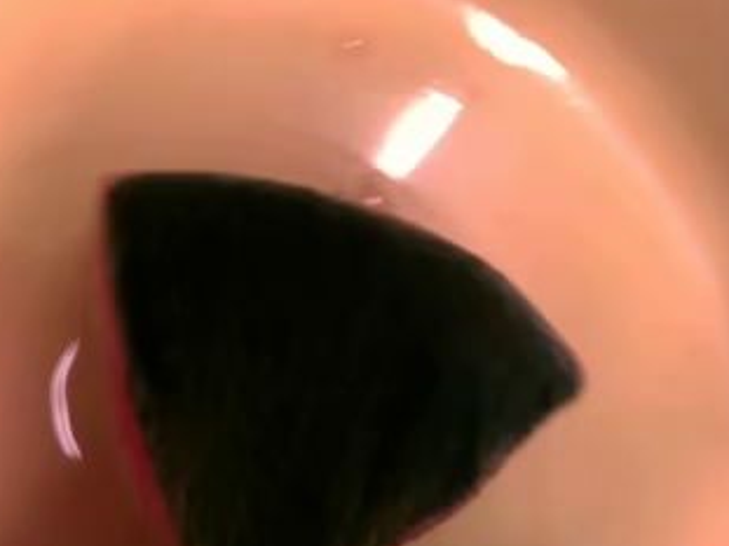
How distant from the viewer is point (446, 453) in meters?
0.09

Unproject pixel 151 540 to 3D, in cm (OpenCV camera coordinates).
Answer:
(-2.6, 3.2, 8.7)

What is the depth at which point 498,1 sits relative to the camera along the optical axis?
92mm

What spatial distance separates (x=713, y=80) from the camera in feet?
0.30

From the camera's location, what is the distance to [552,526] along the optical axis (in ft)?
0.31

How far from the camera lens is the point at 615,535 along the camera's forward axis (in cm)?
9.6

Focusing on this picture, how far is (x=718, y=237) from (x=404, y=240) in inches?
1.45

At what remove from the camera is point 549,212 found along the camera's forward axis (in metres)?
0.09

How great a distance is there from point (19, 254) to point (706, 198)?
3.18 inches

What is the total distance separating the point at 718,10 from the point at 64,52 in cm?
7.1

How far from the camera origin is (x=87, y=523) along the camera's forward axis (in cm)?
8.7

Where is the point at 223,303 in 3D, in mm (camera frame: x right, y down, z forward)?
(-16, 3, 83)

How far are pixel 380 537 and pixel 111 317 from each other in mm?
40

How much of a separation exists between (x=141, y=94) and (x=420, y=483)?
0.178 feet

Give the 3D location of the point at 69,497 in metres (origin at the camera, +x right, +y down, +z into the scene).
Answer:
(-0.036, 0.027, 0.087)

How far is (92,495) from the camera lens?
8.8 cm

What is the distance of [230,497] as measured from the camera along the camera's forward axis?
7.7cm
